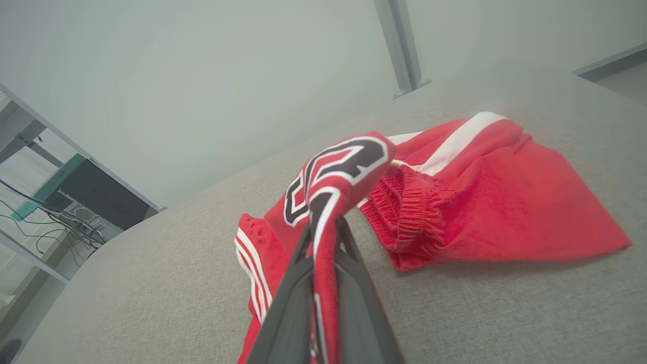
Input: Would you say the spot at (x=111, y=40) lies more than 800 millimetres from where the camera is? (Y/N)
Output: N.
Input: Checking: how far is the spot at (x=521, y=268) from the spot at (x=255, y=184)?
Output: 366 millimetres.
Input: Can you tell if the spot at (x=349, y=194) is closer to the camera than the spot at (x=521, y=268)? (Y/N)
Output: Y.
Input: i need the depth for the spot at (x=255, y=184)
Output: 428 millimetres.
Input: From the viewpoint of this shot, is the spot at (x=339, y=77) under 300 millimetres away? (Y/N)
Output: N.
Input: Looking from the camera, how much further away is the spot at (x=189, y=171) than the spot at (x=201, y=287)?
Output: 478 millimetres.
